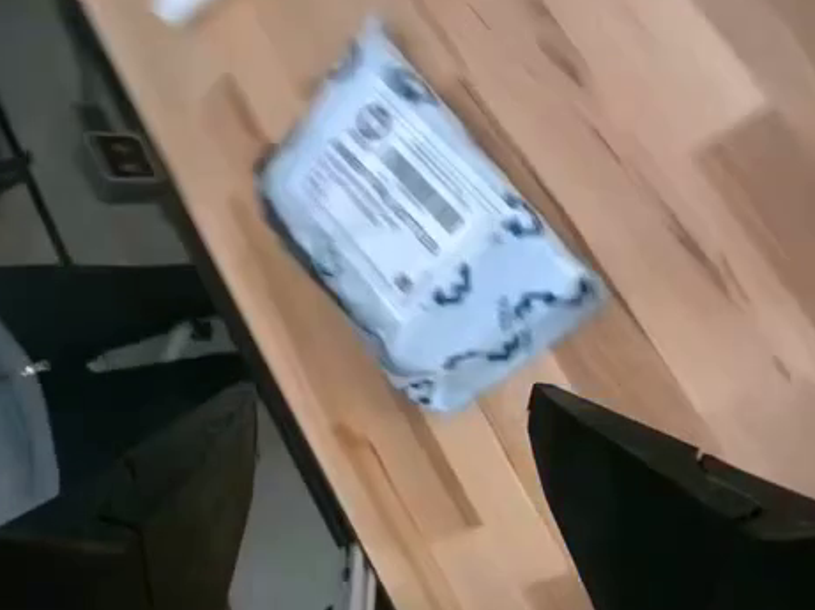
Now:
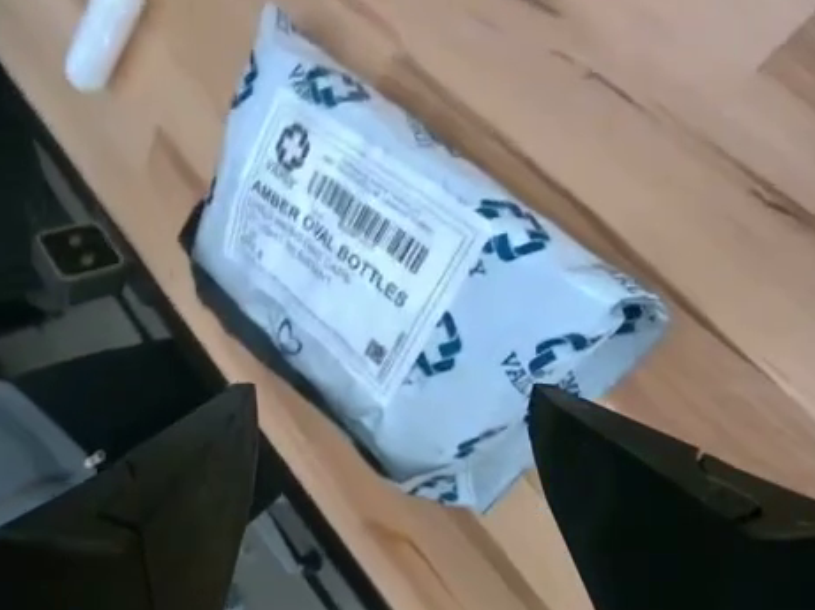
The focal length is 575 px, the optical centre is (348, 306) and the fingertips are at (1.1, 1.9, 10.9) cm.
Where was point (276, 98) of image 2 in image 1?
[370, 83]
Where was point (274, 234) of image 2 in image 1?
[341, 182]
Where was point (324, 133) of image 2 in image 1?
[402, 119]
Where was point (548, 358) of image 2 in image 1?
[527, 305]
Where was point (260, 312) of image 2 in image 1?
[308, 238]
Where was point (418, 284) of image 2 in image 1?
[450, 241]
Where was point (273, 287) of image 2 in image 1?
[327, 221]
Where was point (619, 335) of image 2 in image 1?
[572, 303]
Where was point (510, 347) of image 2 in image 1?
[504, 292]
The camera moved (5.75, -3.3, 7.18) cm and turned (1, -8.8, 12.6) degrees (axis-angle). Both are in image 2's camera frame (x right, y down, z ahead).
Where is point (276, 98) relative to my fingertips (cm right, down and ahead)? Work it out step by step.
In image 1: (370, 83)
Lens distortion: small
Corrected for the turn = (370, 83) rotated by (-1, 8.8, -12.6) degrees = (410, 83)
Parallax in x = 410 - 276 = 134 px
Pixels from centre = 410 - 348 = 62 px
Depth = (focal length × move right - pixels from centre × move ahead) / parallax = (575 × 5.75 - 62 × 7.18) / 134 = (3306.25 - 445.16) / 134 = 2861.09 / 134 = 21.4 cm
Right of the camera = (x - centre x) × depth / focal length = (276 - 348) × 21.4 / 575 = -2.7 cm
Down from the camera = (y - centre y) × depth / focal length = (98 - 306) × 21.4 / 575 = -7.7 cm
From the fingertips = (right, down, depth) - fingertips = (-2.7, -7.7, 21.4) - (1.1, 1.9, 10.9) = (-3.8, -9.6, 10.5) cm
Is that point where the fingertips would close? no
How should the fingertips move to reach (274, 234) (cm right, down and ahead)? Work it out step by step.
In image 1: (341, 182)
Lens distortion: small
Corrected for the turn = (341, 182) rotated by (-1, 8.8, -12.6) degrees = (403, 186)
Parallax in x = 403 - 274 = 129 px
Pixels from centre = 403 - 348 = 55 px
Depth = (focal length × move right - pixels from centre × move ahead) / parallax = (575 × 5.75 - 55 × 7.18) / 129 = (3306.25 - 394.9) / 129 = 2911.35 / 129 = 22.6 cm
Right of the camera = (x - centre x) × depth / focal length = (274 - 348) × 22.6 / 575 = -2.9 cm
Down from the camera = (y - centre y) × depth / focal length = (234 - 306) × 22.6 / 575 = -2.8 cm
From the fingertips = (right, down, depth) - fingertips = (-2.9, -2.8, 22.6) - (1.1, 1.9, 10.9) = (-4.0, -4.7, 11.7) cm
Is that point where the fingertips would close? no
